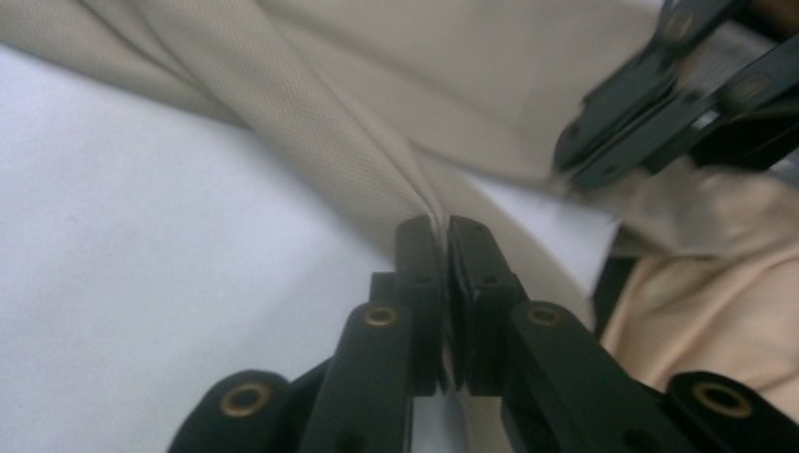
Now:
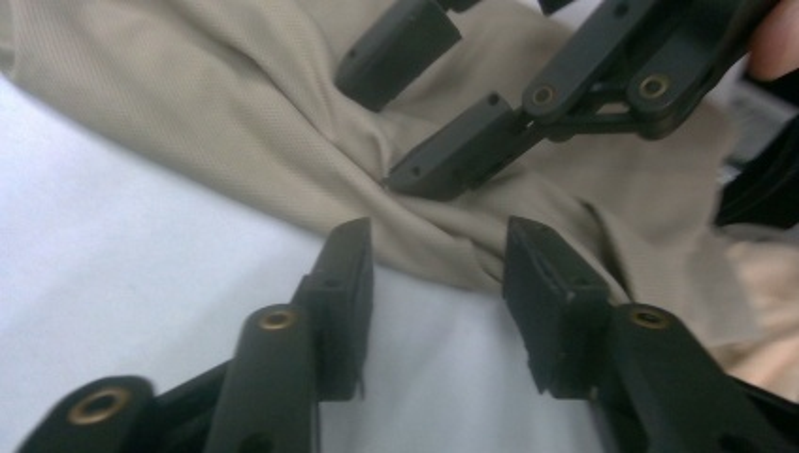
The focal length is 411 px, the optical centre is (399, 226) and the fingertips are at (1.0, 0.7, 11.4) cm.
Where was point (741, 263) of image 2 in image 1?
[715, 193]
